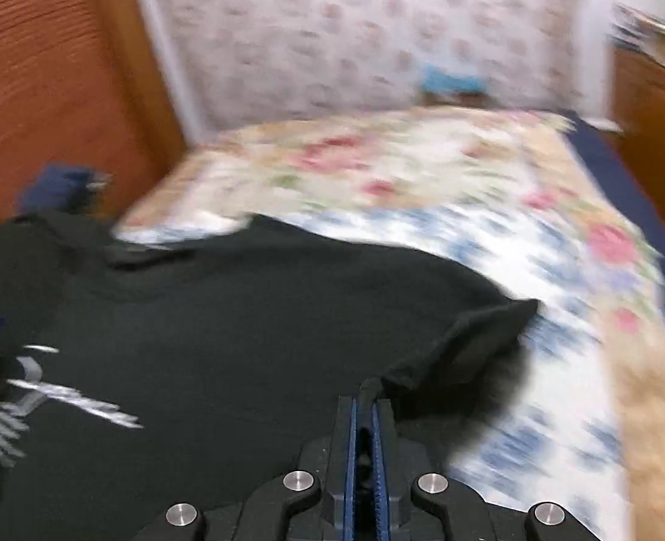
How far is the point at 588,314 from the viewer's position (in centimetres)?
18.1

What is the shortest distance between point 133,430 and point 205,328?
0.082 meters

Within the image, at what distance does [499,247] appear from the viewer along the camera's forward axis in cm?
24.5

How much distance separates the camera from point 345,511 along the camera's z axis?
66 mm

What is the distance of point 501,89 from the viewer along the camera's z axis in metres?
1.630

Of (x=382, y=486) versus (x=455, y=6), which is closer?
(x=382, y=486)

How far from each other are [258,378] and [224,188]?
3.207 ft

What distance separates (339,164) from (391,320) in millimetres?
906

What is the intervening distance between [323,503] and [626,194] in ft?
3.158

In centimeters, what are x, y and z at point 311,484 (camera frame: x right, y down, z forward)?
(-0.5, 4.5, 7.2)

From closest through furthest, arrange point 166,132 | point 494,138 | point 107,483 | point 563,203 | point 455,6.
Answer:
point 107,483 < point 563,203 < point 494,138 < point 455,6 < point 166,132

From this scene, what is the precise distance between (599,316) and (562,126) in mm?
862

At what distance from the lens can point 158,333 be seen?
0.245 meters

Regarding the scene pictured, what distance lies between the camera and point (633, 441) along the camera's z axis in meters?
0.309

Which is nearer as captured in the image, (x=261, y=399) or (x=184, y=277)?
(x=261, y=399)

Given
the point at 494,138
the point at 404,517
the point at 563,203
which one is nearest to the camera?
the point at 404,517

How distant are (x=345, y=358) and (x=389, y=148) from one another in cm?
97.8

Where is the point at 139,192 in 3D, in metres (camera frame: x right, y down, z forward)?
(-0.694, -0.293, 1.218)

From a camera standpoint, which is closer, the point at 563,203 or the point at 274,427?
the point at 274,427

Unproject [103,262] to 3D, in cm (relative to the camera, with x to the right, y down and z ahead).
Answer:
(-22.9, -1.3, 32.9)

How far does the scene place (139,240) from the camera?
38.7cm

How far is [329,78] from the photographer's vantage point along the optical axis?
72.97 inches

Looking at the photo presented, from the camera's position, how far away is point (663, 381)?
35.0 centimetres
